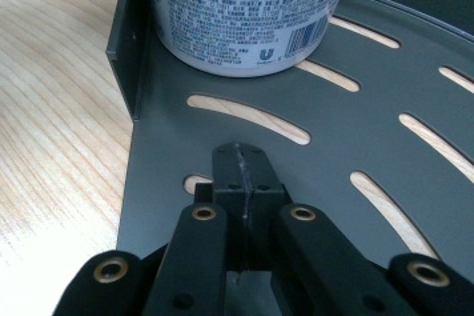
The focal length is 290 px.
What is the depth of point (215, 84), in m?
0.137
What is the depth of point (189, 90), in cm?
13.5
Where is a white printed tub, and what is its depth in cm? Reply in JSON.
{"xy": [245, 36], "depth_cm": 11.4}
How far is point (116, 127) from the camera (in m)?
0.127
